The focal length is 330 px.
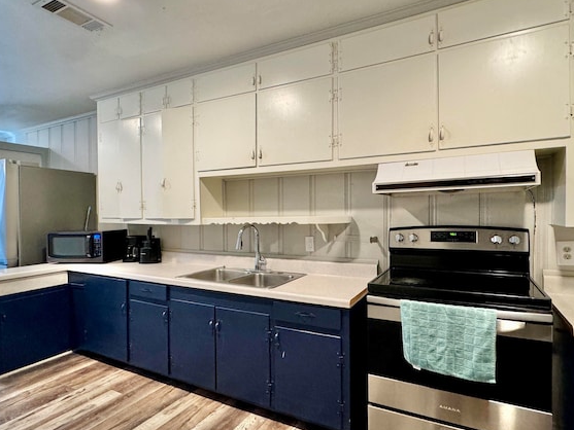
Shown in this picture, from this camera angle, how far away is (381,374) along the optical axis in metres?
1.74

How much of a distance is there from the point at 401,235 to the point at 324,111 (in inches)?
37.7

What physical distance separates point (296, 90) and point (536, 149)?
1454 mm

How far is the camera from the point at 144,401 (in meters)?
2.31

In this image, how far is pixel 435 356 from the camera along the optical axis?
156 centimetres

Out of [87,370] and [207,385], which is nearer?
[207,385]

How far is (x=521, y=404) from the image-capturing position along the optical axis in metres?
1.46

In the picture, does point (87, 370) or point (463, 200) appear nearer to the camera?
point (463, 200)

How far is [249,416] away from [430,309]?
138 centimetres

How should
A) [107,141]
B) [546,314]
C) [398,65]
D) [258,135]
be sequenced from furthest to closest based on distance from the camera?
[107,141], [258,135], [398,65], [546,314]

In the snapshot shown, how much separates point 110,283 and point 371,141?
2332 mm

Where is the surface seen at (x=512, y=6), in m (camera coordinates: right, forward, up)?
(1.16, 1.73, 1.07)

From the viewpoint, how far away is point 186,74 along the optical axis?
285cm

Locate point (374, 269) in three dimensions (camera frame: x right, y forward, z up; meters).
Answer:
(0.61, 2.33, -0.38)

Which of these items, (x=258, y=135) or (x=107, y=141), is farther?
(x=107, y=141)

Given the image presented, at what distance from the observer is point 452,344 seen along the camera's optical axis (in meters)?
1.53

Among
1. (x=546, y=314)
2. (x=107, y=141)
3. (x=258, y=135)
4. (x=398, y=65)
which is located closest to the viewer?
(x=546, y=314)

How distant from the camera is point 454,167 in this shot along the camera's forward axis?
179 centimetres

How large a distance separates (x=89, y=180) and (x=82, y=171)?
0.40m

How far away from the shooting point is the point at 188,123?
9.15 ft

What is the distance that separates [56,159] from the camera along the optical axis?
442 cm

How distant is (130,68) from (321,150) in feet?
5.94

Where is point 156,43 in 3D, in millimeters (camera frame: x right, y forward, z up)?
(-936, 2404, 1226)
